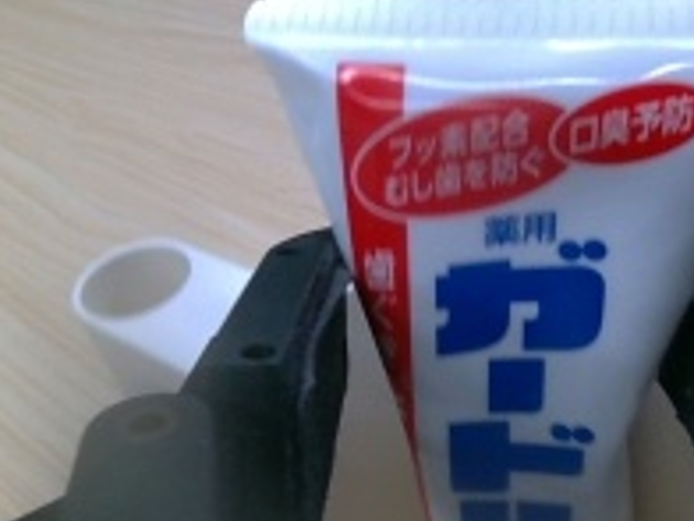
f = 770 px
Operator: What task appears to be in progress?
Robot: Grasping a toothpaste tube
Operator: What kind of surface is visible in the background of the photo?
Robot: The background shows a light-coloured surface with a wood-grain pattern.
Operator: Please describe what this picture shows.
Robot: The picture shows a white tube with red and blue Japanese text between the dark jaws of a gripper, with a white hollow object standing on a light wood-grain surface behind it.
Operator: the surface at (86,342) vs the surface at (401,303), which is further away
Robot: the surface at (86,342)
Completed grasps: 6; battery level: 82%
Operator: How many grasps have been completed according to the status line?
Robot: According to the status line, 6 grasps have been completed.
